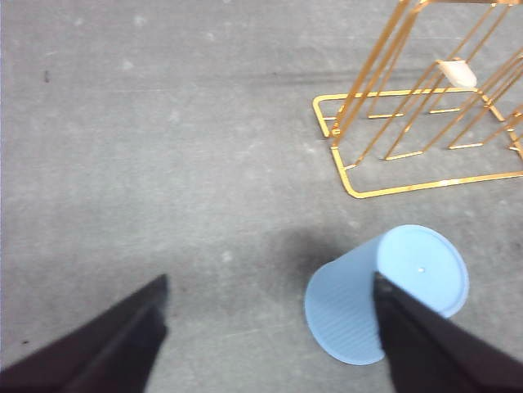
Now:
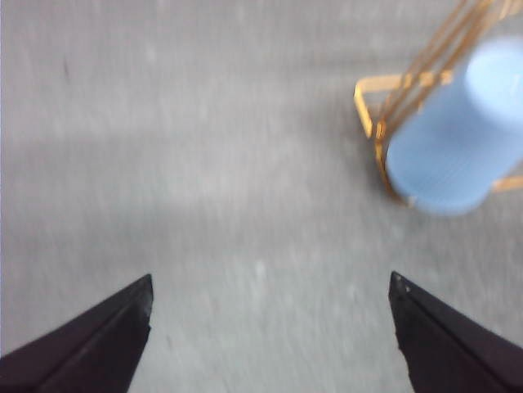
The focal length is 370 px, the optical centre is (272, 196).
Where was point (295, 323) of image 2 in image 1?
[259, 304]
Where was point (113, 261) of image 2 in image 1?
[81, 244]
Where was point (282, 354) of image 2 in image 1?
[246, 333]
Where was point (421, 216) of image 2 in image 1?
[374, 210]
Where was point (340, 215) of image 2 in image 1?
[301, 207]
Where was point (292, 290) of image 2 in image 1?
[256, 273]
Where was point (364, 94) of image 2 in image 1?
[320, 105]
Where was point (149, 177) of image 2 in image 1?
[120, 169]
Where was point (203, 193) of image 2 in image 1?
[172, 185]
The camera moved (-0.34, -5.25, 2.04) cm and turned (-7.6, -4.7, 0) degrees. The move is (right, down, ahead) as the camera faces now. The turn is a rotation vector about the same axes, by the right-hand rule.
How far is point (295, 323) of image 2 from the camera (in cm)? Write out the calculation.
In image 1: (259, 304)
Lens distortion: small
Without the rotation = (259, 304) rotated by (7.6, 4.7, 0) degrees = (289, 252)
Parallax in y = 252 - 323 = -71 px
Pixels from centre = 252 - 196 = 56 px
Depth = (focal length × move down - pixels from centre × move ahead) / parallax = (370 × (-5.25) - 56 × 2.04) / (-71) = (-1942.5 - 114.24) / (-71) = -2056.74 / (-71) = 29.0 cm
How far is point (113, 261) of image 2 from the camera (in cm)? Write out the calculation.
In image 1: (81, 244)
Lens distortion: small
Without the rotation = (81, 244) rotated by (7.6, 4.7, 0) degrees = (119, 194)
Parallax in y = 194 - 261 = -67 px
Pixels from centre = 194 - 196 = -2 px
Depth = (focal length × move down - pixels from centre × move ahead) / parallax = (370 × (-5.25) - (-2) × 2.04) / (-67) = (-1942.5 - (-4.08)) / (-67) = -1938.42 / (-67) = 28.9 cm
